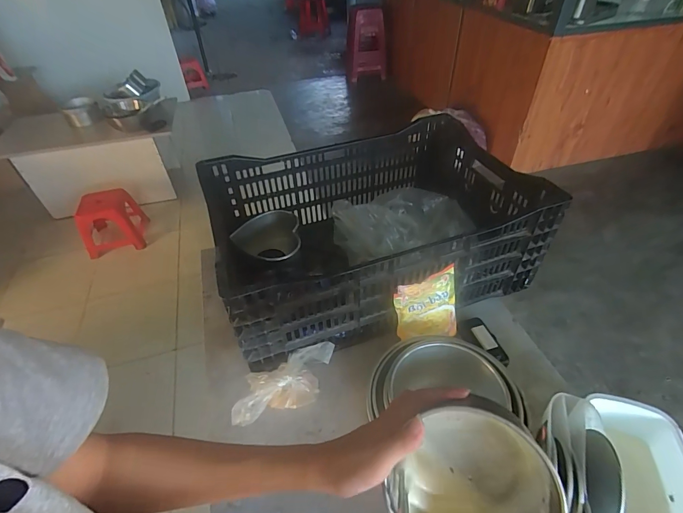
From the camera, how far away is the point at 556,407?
49.2cm

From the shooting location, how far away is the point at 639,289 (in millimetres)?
1666

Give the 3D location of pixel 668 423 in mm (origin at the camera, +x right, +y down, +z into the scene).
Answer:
(467, 238, 522)

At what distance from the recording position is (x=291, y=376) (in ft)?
1.898

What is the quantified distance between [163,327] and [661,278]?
2270mm

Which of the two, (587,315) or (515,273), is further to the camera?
(587,315)

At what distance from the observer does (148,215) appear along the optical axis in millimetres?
2113

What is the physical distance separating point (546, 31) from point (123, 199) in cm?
243.8

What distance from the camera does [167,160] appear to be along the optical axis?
2.471m

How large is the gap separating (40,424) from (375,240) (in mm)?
669

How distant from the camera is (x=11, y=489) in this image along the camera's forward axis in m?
0.199

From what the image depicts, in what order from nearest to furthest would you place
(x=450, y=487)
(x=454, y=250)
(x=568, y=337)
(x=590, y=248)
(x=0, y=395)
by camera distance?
(x=0, y=395)
(x=450, y=487)
(x=454, y=250)
(x=568, y=337)
(x=590, y=248)

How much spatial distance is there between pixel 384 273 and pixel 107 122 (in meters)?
1.860

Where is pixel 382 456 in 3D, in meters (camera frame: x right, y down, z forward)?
(0.034, 0.163, 0.299)

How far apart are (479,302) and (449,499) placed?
0.469 meters

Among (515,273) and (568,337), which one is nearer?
(515,273)

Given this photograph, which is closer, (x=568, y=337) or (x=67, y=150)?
(x=568, y=337)

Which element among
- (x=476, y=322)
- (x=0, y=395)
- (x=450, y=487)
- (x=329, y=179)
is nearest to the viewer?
(x=0, y=395)

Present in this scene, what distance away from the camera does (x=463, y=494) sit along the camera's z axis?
0.345 m

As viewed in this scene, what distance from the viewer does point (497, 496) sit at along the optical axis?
13.63 inches

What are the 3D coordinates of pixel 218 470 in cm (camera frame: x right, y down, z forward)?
(-10.6, 18.4, 31.4)

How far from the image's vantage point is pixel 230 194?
806 millimetres

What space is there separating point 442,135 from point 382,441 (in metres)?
0.773
